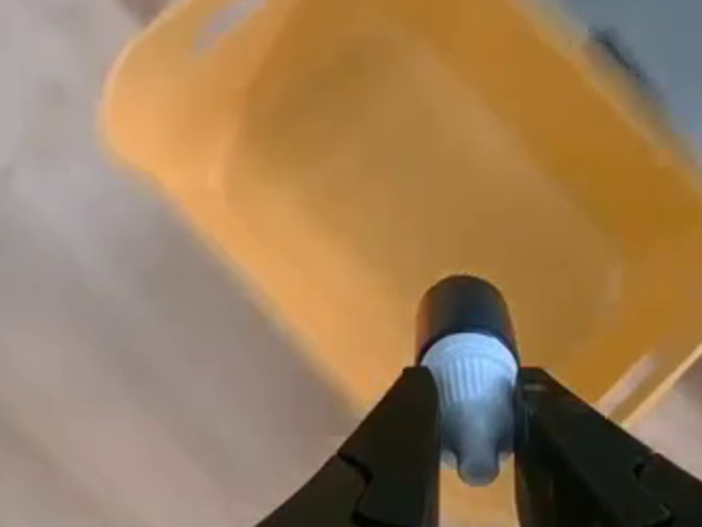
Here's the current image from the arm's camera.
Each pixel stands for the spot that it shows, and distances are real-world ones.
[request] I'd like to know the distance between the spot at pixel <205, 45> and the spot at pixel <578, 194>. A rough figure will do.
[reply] Estimated: 6 inches.
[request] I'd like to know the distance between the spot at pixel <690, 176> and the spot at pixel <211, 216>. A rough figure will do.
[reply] Estimated: 7 inches.
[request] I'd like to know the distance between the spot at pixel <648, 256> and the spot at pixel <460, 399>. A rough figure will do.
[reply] Estimated: 8 inches.
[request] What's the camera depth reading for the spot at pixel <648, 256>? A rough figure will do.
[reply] It's 11 inches away.
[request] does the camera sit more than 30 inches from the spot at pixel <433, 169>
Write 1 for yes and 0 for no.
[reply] 0
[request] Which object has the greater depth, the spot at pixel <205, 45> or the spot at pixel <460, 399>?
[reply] The spot at pixel <205, 45>, it's more distant.
